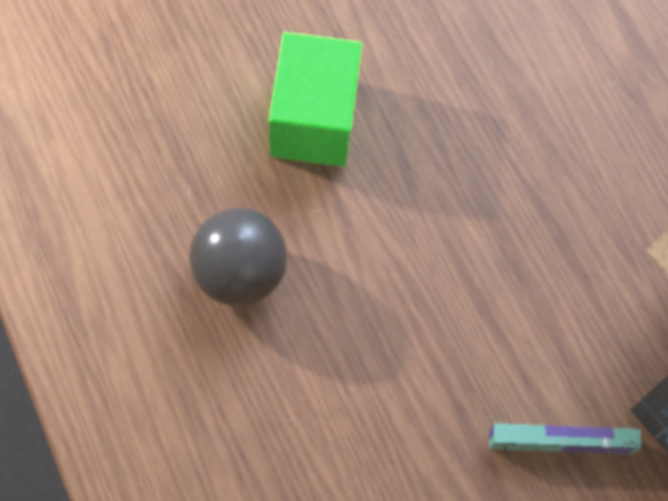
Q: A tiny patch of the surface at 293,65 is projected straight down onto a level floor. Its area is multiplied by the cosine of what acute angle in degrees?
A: 0
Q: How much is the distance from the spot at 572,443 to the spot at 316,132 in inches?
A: 7.6
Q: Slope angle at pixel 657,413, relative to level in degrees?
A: 90
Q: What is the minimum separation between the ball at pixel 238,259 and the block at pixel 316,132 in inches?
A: 1.7
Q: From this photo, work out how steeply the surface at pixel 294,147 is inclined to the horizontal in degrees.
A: 90
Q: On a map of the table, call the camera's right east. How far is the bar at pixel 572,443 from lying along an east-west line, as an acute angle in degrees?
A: 1
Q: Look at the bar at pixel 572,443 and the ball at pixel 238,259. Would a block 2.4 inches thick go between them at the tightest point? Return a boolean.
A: true
